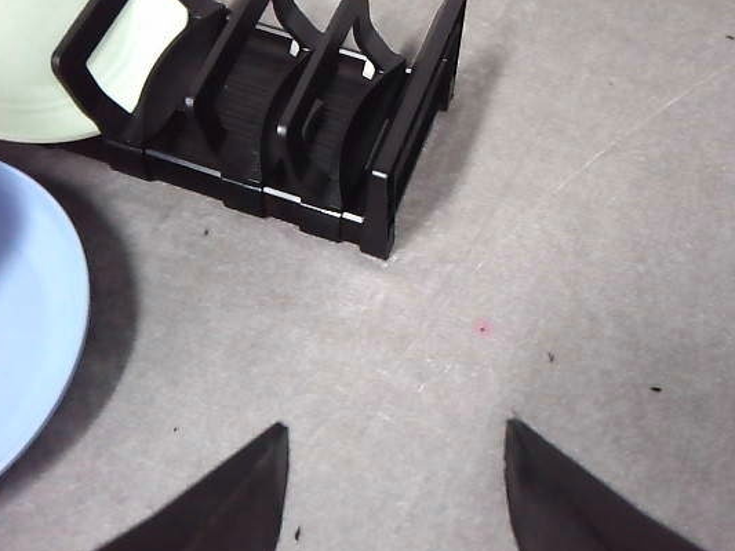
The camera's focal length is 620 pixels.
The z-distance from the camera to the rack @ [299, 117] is 29 centimeters.
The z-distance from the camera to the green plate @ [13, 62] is 33 centimeters.
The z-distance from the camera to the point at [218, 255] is 34 centimeters.
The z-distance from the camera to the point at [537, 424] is 30 centimeters.
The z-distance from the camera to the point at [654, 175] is 36 centimeters.
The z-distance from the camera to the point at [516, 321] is 32 centimeters.
